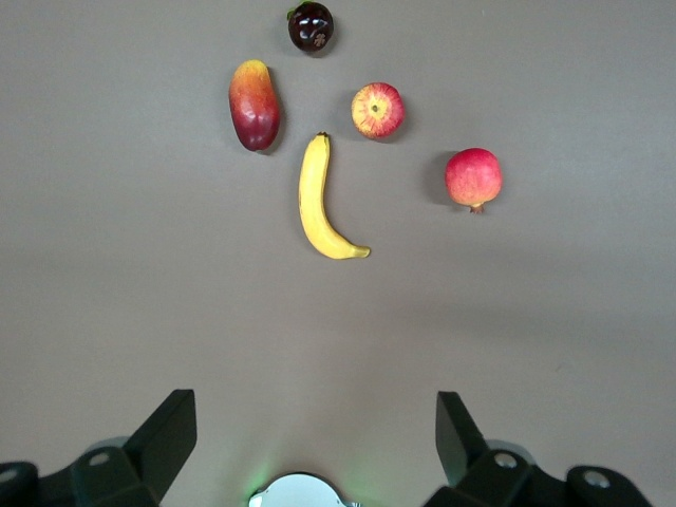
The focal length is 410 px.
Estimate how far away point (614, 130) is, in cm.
57.2
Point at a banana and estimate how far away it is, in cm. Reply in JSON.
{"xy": [330, 243], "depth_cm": 60.4}
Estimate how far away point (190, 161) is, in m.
0.63
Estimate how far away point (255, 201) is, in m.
0.63
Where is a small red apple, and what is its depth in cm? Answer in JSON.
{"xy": [378, 111], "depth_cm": 53.5}
